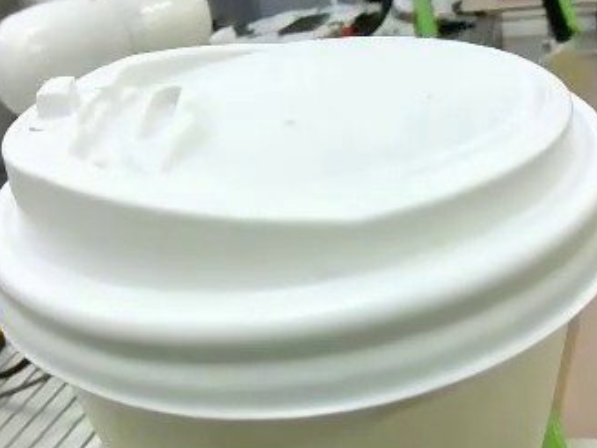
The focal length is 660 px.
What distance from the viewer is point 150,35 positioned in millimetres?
656

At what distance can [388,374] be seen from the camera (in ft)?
0.200

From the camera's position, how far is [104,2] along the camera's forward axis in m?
0.625

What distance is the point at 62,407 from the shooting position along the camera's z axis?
0.671 meters

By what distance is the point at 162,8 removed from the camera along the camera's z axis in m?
0.660

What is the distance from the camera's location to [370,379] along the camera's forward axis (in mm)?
61
